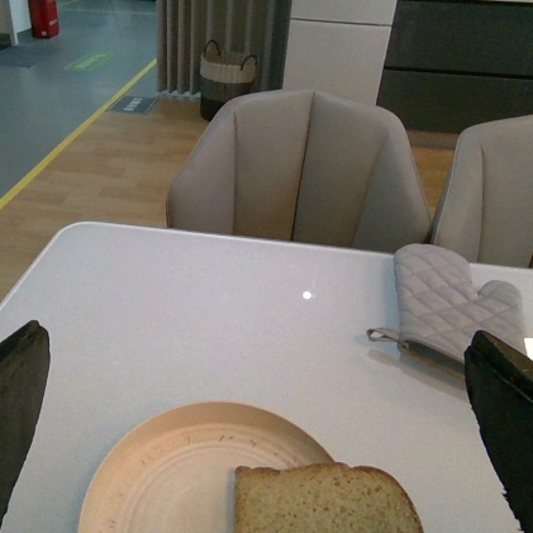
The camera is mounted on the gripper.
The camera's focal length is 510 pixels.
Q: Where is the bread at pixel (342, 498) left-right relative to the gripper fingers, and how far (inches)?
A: Seen from the wrist camera, the bread at pixel (342, 498) is offset from the fingertips by 3.8 inches to the right.
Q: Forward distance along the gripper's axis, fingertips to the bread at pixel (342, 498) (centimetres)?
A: Ignoring sideways offset, the bread at pixel (342, 498) is ahead of the fingertips along the gripper's axis by 15.8 centimetres.
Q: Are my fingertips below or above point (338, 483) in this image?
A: In the image, the fingertips are above point (338, 483).
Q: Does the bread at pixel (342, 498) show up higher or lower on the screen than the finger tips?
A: The bread at pixel (342, 498) is lower in the photo.
